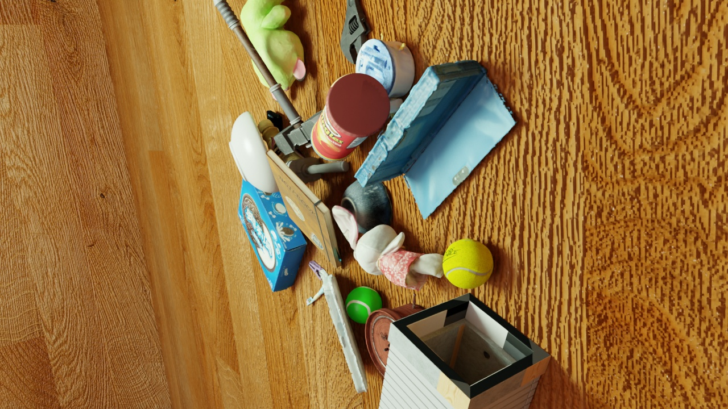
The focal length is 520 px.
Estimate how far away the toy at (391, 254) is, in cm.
81.4
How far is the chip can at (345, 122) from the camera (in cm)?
78.9
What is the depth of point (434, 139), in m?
0.647
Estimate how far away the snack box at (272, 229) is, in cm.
119.9
